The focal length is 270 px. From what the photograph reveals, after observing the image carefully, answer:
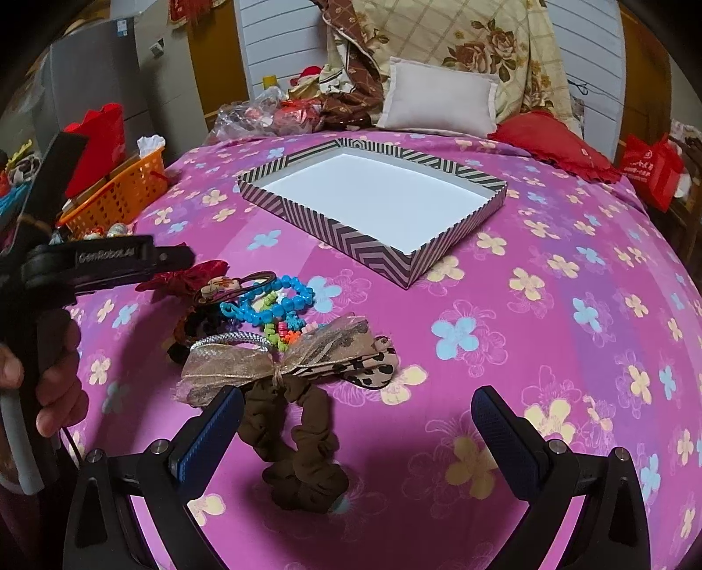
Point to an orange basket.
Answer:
(118, 194)

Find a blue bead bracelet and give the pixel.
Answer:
(281, 301)

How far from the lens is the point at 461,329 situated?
0.19 metres

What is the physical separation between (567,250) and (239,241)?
1.316ft

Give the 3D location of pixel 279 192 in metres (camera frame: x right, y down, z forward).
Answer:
(-0.112, -0.182, 0.373)

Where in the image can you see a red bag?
(652,168)

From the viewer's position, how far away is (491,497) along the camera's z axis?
11.2cm

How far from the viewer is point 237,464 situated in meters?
0.14

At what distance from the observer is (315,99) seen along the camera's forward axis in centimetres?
79.2

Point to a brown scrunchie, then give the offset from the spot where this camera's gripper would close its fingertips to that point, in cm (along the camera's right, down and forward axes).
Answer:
(302,456), offset (-2.6, 3.5, -1.1)

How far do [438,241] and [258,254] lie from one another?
183 millimetres

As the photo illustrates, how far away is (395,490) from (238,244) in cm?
29.2

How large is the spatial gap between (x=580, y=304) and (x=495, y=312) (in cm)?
10.5

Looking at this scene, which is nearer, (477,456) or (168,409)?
(477,456)

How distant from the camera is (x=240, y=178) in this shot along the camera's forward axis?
14.20 inches

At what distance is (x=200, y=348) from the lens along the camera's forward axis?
0.470ft

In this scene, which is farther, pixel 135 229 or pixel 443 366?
pixel 135 229

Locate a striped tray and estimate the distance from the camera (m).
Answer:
(351,239), 0.230 m

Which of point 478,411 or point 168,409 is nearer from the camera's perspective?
point 478,411

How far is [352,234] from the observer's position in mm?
225

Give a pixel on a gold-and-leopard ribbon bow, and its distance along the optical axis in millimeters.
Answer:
(289, 361), 149 millimeters

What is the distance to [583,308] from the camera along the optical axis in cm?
19.0

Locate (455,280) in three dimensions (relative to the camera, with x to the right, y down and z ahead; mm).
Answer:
(89, -28, 225)
